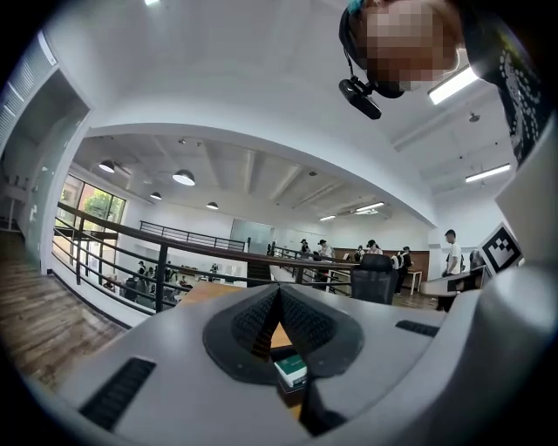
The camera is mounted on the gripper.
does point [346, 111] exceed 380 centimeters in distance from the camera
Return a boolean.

False

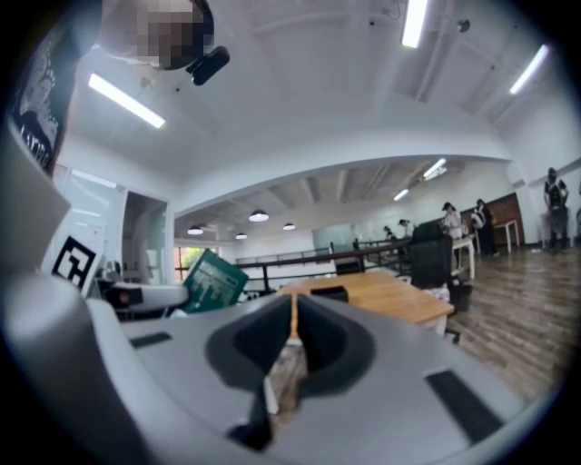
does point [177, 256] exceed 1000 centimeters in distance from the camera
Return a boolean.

False

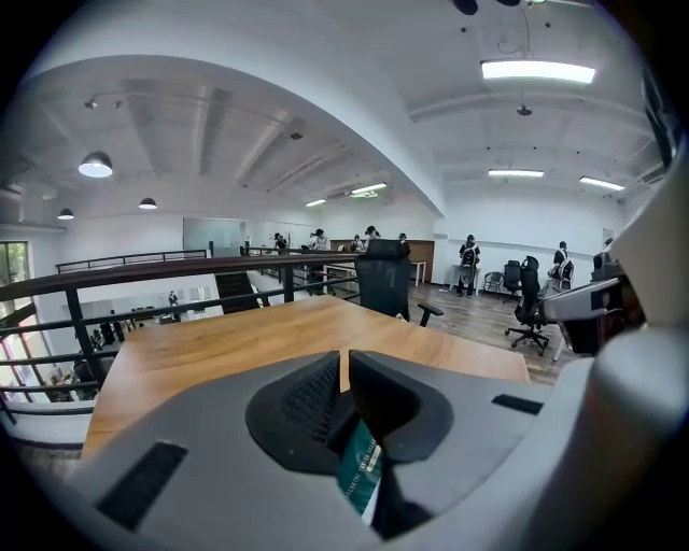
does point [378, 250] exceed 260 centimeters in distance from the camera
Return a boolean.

False

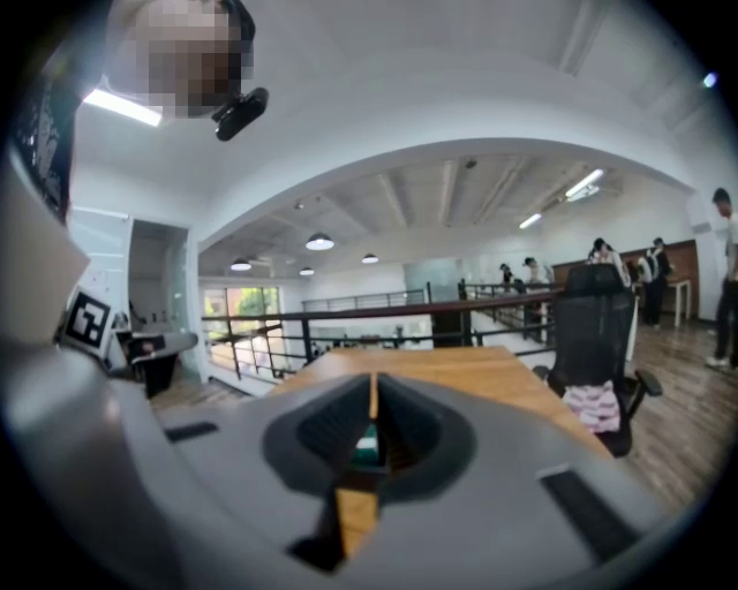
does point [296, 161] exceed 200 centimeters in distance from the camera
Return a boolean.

False

